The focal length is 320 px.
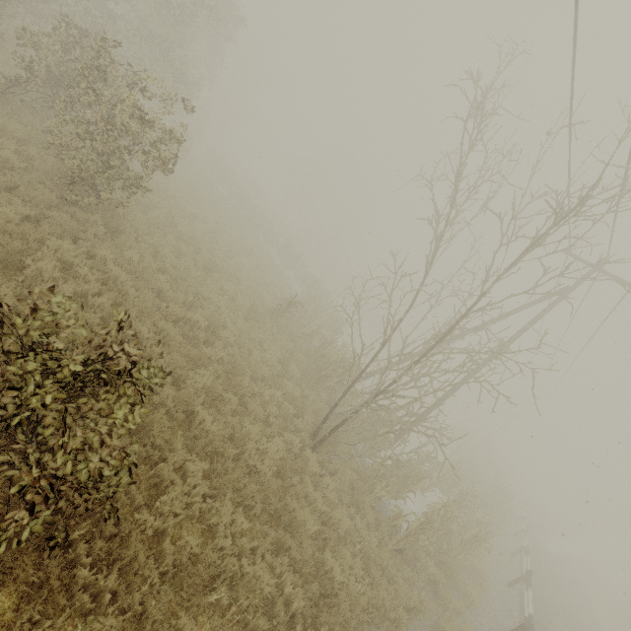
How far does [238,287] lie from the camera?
13.9 metres

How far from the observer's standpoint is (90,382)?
3.60 meters

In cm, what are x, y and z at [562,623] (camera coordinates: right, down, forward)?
(1227, 1530, 1567)

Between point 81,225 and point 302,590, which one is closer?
point 302,590

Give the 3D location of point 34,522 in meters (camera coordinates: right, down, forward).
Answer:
(-2.65, 1.95, 2.97)

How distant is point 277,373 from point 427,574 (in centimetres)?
775

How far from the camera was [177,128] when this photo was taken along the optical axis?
2200 cm

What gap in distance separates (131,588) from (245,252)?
54.0 ft

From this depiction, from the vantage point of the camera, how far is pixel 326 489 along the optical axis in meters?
8.30

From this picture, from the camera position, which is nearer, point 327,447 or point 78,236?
point 78,236

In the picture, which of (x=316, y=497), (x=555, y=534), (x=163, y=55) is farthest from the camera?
(x=555, y=534)

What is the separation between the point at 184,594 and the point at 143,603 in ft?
1.60

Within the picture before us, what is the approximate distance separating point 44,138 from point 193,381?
9227 mm

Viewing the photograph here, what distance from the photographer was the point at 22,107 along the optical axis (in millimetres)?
9719

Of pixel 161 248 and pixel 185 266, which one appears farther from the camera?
pixel 185 266

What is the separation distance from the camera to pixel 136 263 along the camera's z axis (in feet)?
29.0

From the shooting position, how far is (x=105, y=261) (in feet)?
27.7

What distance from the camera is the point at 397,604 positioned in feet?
24.5

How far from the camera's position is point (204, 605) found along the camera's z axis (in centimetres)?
441

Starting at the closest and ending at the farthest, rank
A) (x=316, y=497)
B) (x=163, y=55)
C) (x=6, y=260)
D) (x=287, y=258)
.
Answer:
(x=6, y=260)
(x=316, y=497)
(x=163, y=55)
(x=287, y=258)

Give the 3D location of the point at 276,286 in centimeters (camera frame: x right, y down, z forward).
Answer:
(-243, -182, 1972)
